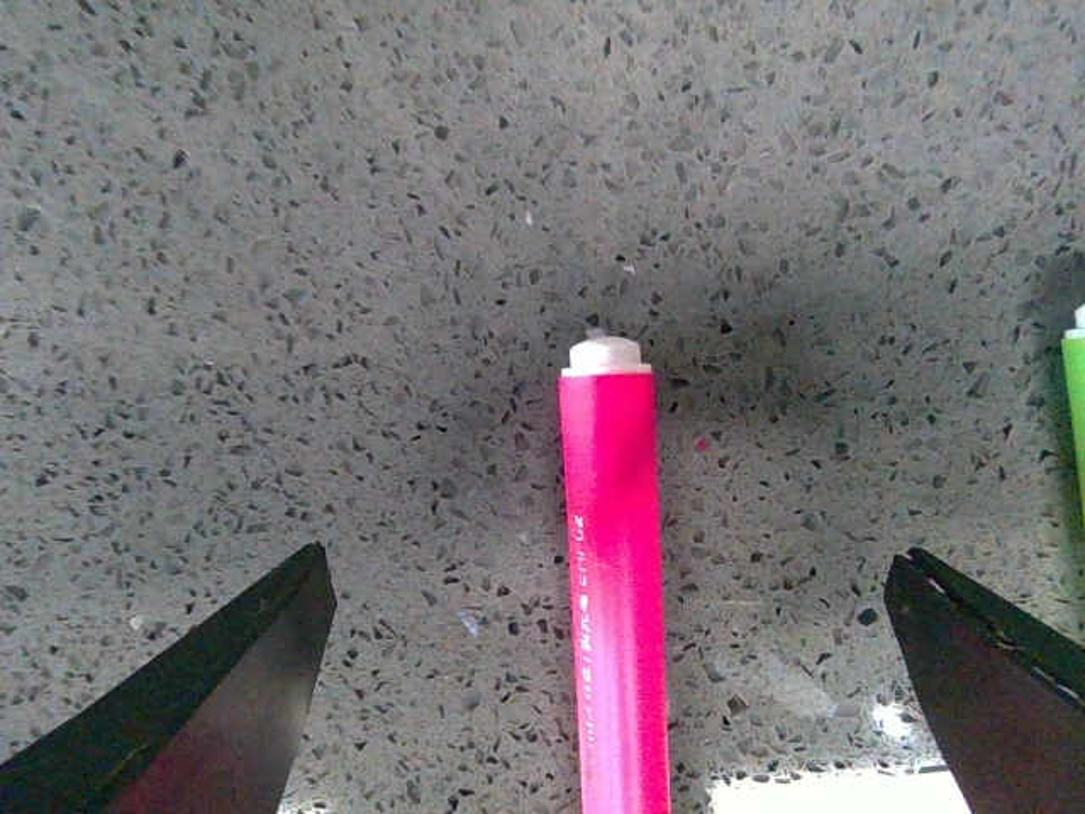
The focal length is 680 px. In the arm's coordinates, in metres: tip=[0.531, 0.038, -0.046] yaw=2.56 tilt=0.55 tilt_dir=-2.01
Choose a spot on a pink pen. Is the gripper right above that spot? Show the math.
Pink pen: at (607, 390)
Going straight down, the gripper lands at: (596, 555)
Gap right in the picture ≈ 0.000 m
Gap up in the picture ≈ 0.027 m
Picture right, in the arm's axes = (cos(yaw), sin(yaw)) = (cos(2.56), sin(2.56)) = (-0.836, 0.549)
Picture up, in the arm's axes = (-sin(yaw), cos(yaw)) = (-0.549, -0.836)
Move = gap right × picture right + gap up × picture up = 0.000 × (-0.836, 0.549) + 0.027 × (-0.549, -0.836) = (-0.015, -0.023) m
Goal = tip + move = (0.531, 0.038) + (-0.015, -0.023) = (0.516, 0.015) m
Distance to move = √((-0.015)² + (-0.023)²) = 0.027 m
Lined up (within 0.02 m)? 0.027 ≥ 0.02, so no
